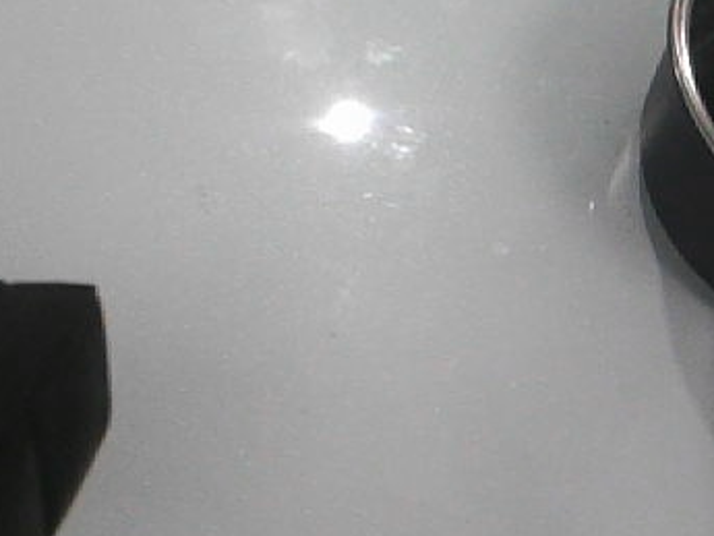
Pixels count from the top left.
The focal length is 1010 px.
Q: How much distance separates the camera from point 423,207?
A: 40.8 centimetres
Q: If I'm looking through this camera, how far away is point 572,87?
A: 42.5 centimetres
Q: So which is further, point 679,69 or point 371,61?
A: Point 371,61
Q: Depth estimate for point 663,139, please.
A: 36.4 centimetres
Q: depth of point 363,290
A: 39.7 centimetres
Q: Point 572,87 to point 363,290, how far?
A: 12.7 centimetres
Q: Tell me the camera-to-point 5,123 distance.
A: 43.0 centimetres
